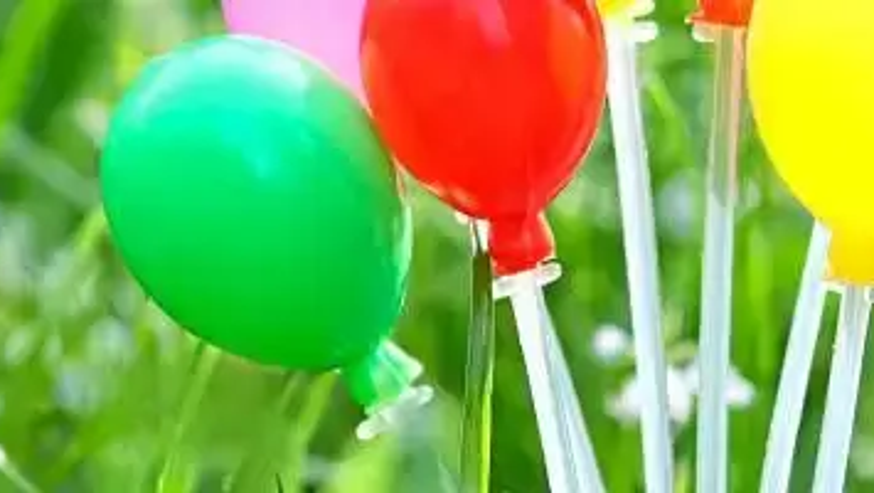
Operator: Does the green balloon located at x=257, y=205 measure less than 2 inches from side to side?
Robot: yes
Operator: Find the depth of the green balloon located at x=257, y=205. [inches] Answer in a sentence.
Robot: From the viewpoint of this photo, the green balloon located at x=257, y=205 is 17.9 inches away.
